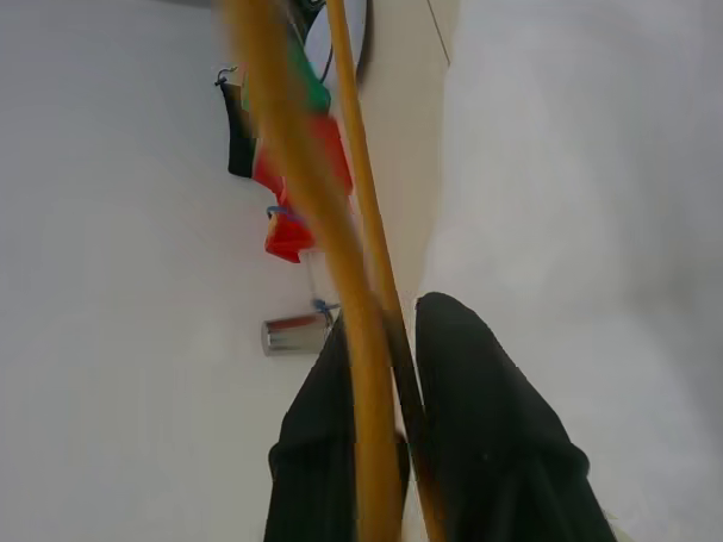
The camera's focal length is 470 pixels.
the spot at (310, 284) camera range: 66.6 centimetres
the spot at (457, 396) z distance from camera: 6.7 centimetres
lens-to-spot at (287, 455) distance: 6.2 centimetres
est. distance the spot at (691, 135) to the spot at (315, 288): 53.1 centimetres
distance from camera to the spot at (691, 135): 15.7 centimetres
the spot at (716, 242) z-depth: 15.1 centimetres
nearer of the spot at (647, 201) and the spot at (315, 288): the spot at (647, 201)
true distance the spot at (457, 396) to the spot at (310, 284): 60.4 centimetres
